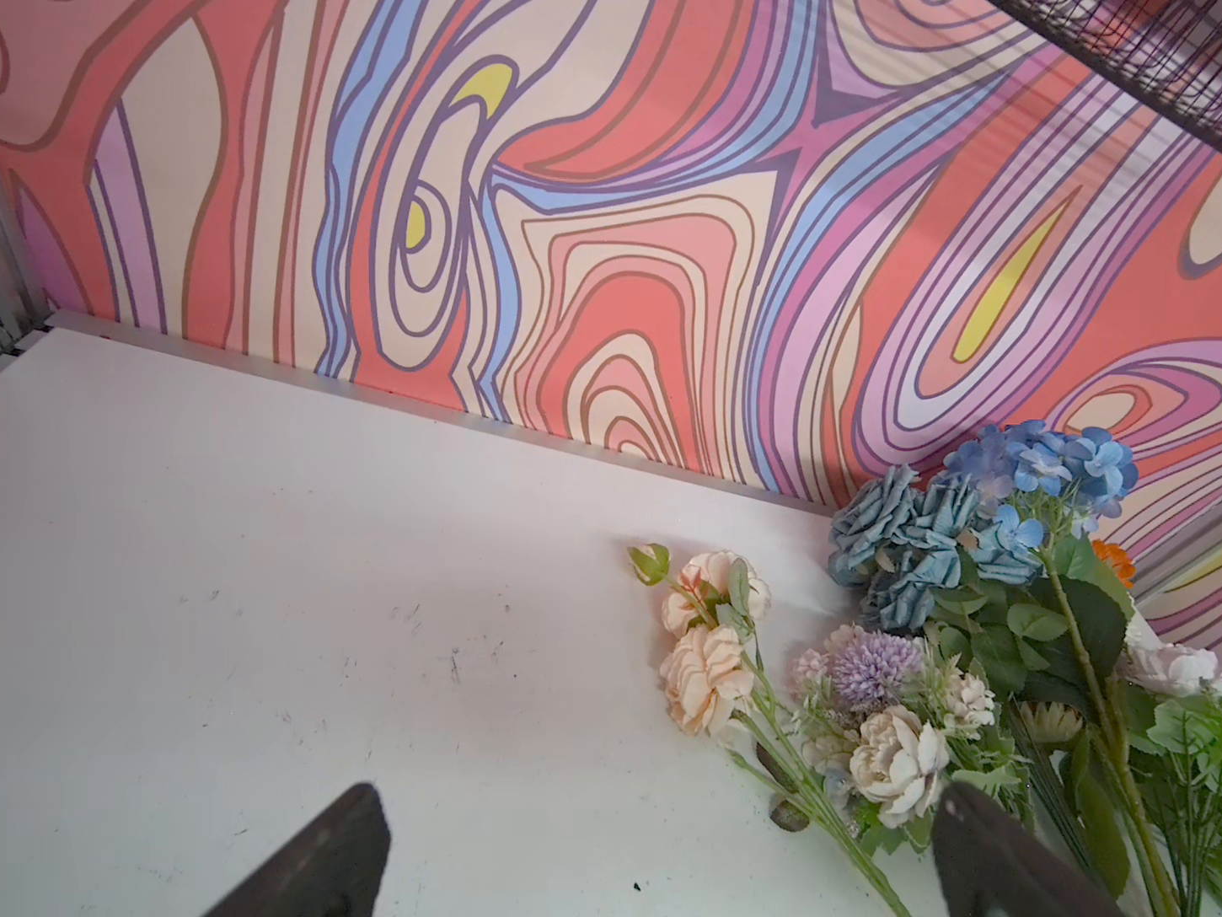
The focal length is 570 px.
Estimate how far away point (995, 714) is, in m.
0.369
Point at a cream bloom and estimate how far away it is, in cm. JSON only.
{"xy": [898, 760], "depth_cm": 32.4}
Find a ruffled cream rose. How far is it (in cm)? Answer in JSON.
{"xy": [707, 679], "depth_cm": 36.3}
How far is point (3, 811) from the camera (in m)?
0.237
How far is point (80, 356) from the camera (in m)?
0.389
